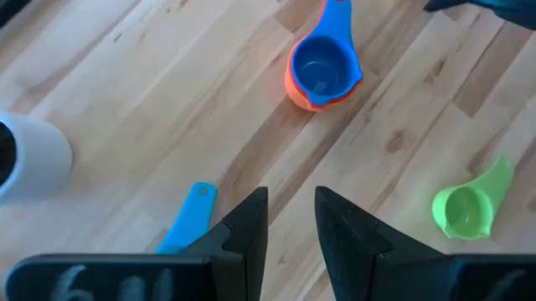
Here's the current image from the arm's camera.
the handle located at (193, 221) L/R ... left
the handle located at (193, 221) range from camera ... 12.1 in
